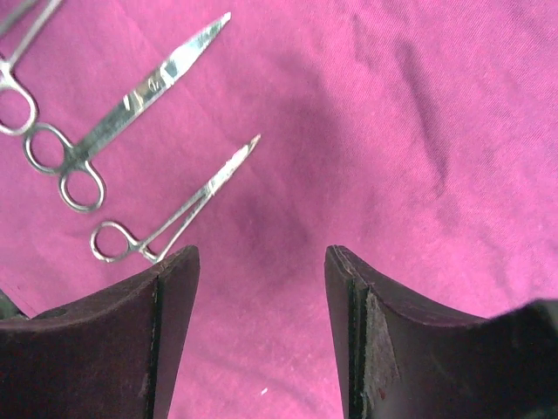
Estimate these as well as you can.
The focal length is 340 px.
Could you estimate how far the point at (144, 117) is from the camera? Depth: 17.2 cm.
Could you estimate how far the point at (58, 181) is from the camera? Depth: 19.0 cm.
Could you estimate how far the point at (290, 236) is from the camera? Depth: 18.4 cm.
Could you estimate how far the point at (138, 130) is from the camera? Depth: 17.5 cm.
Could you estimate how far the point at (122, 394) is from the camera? Depth: 7.3 cm.
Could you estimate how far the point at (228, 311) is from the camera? Depth: 20.8 cm.
